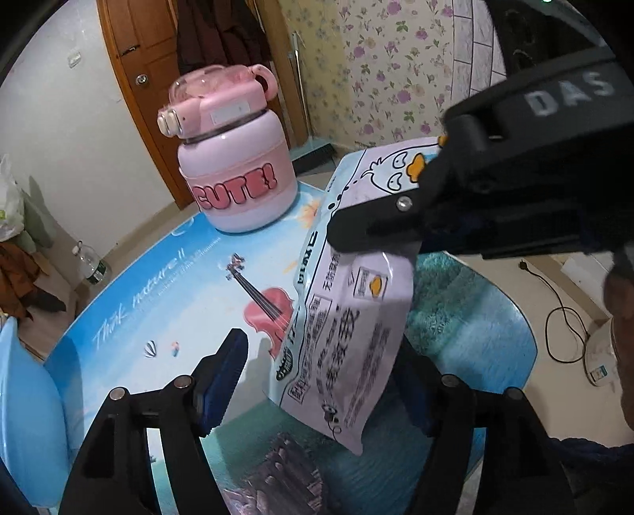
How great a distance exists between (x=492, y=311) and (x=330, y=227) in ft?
0.421

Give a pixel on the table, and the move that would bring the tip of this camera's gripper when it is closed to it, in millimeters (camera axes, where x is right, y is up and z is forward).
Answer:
[159, 317], offset (-141, -8, 52)

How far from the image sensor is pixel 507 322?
0.125m

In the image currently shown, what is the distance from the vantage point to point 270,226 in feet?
0.764

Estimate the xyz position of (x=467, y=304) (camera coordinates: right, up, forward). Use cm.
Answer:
(10.2, -2.4, 14.2)

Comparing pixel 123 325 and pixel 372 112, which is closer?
pixel 123 325

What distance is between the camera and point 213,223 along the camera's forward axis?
225mm

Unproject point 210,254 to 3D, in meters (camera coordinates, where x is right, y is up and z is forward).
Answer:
(-0.104, 0.014, 0.223)

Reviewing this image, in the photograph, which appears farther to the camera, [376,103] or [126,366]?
[376,103]

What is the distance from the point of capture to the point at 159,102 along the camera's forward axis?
898 millimetres

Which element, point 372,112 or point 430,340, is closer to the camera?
point 430,340

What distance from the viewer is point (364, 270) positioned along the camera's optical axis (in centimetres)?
9.3

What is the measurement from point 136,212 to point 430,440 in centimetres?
166.6

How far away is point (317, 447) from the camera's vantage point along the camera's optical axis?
4.15 inches

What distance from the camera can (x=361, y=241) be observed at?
0.286 feet

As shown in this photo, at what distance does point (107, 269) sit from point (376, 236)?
5.554 feet

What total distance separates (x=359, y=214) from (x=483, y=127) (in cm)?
5.4

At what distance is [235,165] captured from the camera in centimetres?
17.3

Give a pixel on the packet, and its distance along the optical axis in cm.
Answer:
(348, 317), 9.5 cm
